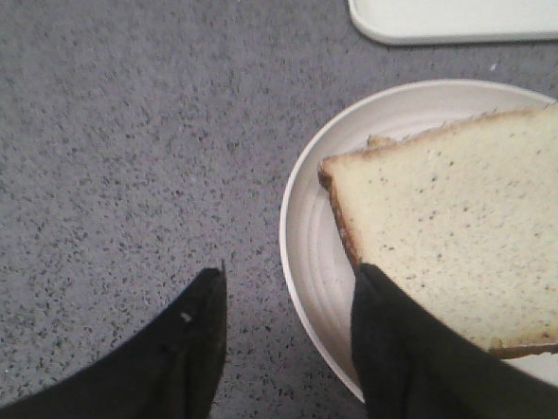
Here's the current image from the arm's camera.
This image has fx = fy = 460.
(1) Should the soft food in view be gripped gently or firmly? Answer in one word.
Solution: Gently
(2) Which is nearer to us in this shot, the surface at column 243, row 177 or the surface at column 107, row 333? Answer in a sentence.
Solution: I'd say the surface at column 107, row 333.
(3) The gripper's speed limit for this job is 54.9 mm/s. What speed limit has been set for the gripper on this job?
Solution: 54.9 mm/s
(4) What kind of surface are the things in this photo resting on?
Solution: They are resting on a dark grey, speckled surface.
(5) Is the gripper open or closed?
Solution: The gripper is open, with a gap between its two dark fingers.
